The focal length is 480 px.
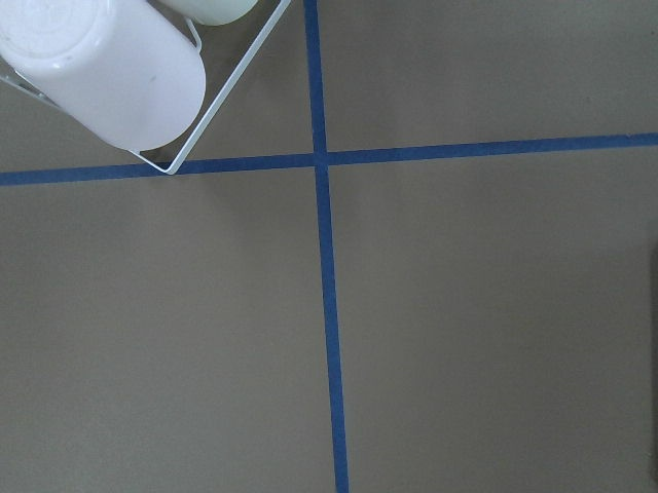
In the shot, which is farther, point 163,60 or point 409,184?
point 409,184

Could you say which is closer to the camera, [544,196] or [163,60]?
[163,60]

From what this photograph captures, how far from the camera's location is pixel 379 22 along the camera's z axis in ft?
1.173

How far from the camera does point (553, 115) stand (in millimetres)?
362

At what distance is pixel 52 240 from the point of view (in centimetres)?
35.6

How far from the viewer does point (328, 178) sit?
0.360 metres

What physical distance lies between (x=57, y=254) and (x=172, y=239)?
0.086 metres

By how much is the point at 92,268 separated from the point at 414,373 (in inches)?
10.05

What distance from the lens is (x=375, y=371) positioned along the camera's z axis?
36.4 cm

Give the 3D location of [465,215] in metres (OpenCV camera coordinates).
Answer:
(0.103, -0.026, 0.362)

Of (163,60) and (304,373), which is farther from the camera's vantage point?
(304,373)

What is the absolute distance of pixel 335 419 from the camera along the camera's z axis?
1.194ft

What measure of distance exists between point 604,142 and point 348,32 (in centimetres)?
21.1

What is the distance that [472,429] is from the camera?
0.366 m

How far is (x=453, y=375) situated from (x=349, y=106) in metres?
0.219

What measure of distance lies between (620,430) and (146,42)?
1.365ft

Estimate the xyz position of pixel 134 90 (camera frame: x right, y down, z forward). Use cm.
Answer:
(-9.2, -7.4, 22.4)

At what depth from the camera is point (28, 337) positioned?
357 mm

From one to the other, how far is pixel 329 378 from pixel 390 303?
7.3 centimetres

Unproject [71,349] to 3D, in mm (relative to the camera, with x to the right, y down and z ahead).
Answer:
(-193, 75, 358)

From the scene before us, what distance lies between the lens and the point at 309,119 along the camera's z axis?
358 millimetres
